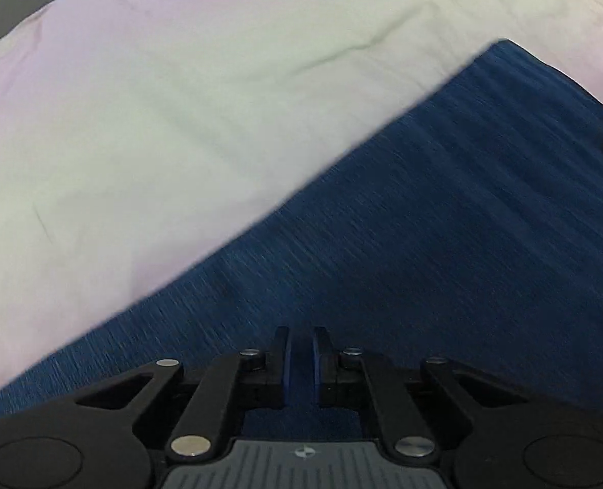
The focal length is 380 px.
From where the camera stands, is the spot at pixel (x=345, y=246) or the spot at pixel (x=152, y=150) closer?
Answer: the spot at pixel (x=345, y=246)
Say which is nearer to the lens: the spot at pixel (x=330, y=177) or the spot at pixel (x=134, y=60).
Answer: the spot at pixel (x=330, y=177)
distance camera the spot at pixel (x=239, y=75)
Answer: 0.235m
